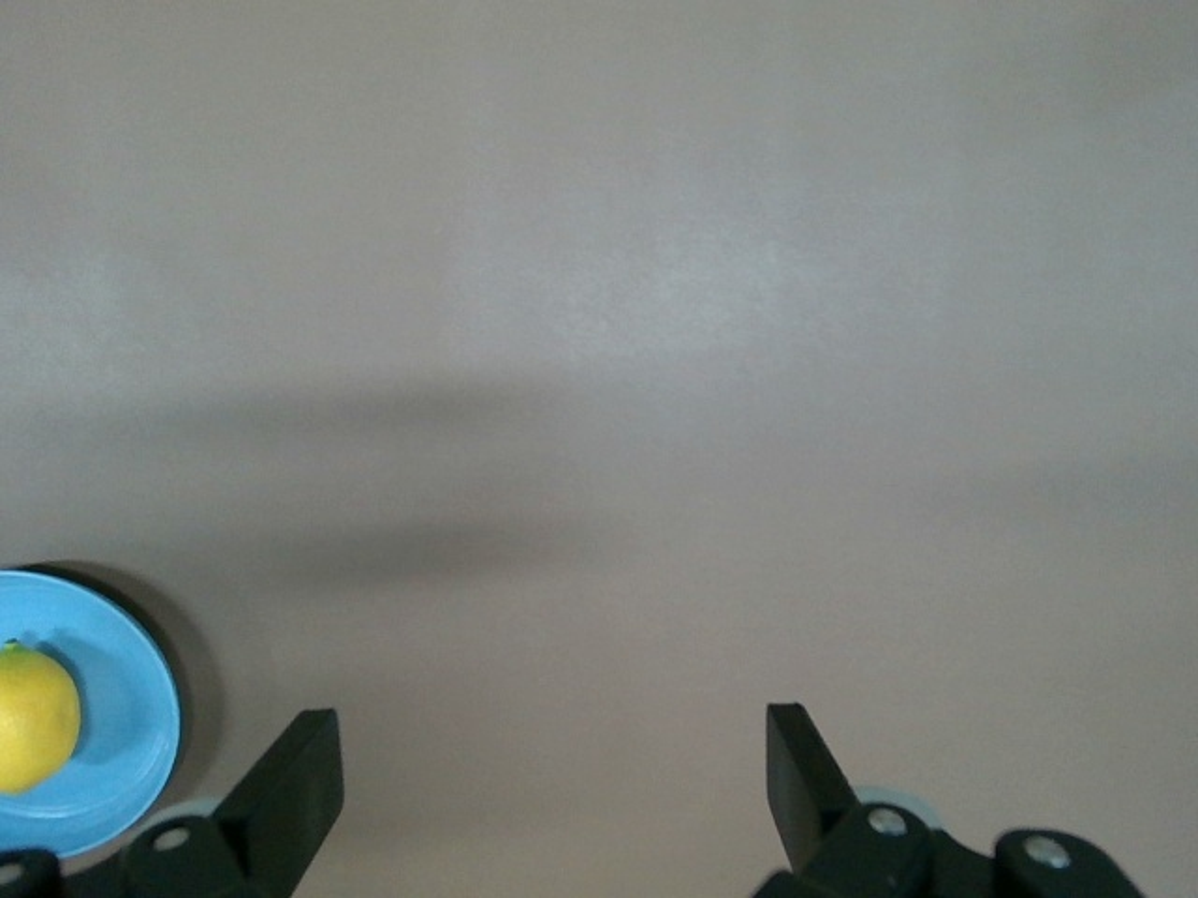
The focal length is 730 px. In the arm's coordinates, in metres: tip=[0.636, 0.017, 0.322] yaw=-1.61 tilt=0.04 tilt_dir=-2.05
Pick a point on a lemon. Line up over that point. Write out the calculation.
Lemon: pixel (40, 696)
Where the gripper would land: (564, 477)
Error right in the image ≈ -0.322 m
Error up in the image ≈ -0.123 m
Image right, in the arm's axes = (cos(yaw), sin(yaw)) = (cos(-1.61), sin(-1.61)) = (-0.039, -0.999)
Image up, in the arm's axes = (-sin(yaw), cos(yaw)) = (0.999, -0.039)
Move = error right · image right + error up · image up = -0.322 · (-0.039, -0.999) + (-0.123) · (0.999, -0.039) = (-0.110, 0.326) m
Goal = tip + move = (0.636, 0.017) + (-0.110, 0.326) = (0.526, 0.343) m
Distance to move = √((-0.110)² + 0.326²) = 0.344 m
Lined up before moving (within 0.02 m)? 0.344 ≥ 0.02, so no
